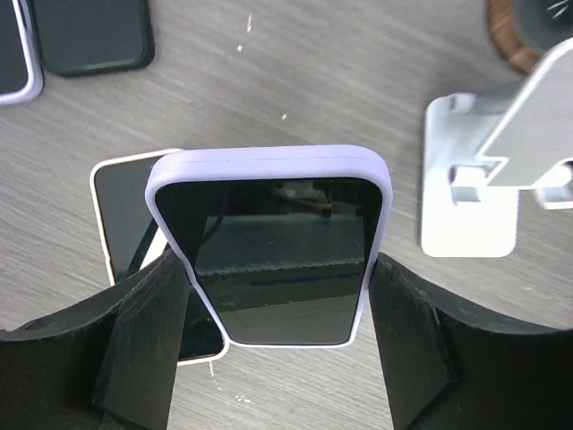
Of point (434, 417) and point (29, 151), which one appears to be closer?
point (434, 417)

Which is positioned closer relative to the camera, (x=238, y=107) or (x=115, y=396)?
(x=115, y=396)

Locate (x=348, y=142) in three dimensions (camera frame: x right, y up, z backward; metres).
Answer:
(0.043, 0.052, -0.245)

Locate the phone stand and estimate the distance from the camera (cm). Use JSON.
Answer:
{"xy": [467, 193], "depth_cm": 19.2}

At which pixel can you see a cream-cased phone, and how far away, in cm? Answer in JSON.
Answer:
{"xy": [121, 202], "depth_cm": 24.1}

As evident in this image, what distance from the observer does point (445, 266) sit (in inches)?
10.00

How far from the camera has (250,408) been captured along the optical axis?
264 mm

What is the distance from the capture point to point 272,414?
265mm

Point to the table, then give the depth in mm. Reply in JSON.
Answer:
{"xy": [313, 80], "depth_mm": 241}

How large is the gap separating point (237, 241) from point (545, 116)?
141 mm

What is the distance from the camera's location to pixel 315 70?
0.24 metres

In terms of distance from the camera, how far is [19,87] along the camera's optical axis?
230mm

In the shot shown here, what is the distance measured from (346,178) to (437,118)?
171 millimetres

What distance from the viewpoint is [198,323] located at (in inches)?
9.89

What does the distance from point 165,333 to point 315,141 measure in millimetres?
171

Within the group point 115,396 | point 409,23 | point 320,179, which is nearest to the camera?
point 115,396

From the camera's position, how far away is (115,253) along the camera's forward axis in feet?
0.81

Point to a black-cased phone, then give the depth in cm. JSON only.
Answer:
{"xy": [89, 36], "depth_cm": 23.0}

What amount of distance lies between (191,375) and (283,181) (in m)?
0.22

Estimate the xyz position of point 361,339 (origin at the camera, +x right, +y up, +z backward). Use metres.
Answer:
(0.055, -0.091, -0.259)

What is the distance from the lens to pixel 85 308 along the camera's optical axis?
84mm
